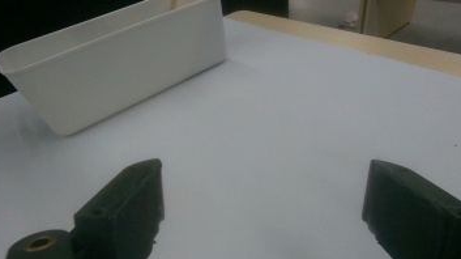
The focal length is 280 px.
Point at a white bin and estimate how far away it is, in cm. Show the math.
Pixel: (84, 71)
Endpoints: (23, 96), (222, 27)
Size in the image = √((222 - 23)² + (96 - 27)²) = 211 px
True size ≈ 25.7 cm
Distance from the camera = focal length · true size / size in the image = 280 · 25.7 / 211 = 34.1 cm
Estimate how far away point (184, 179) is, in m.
0.267
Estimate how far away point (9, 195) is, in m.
0.290
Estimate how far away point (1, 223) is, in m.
0.264
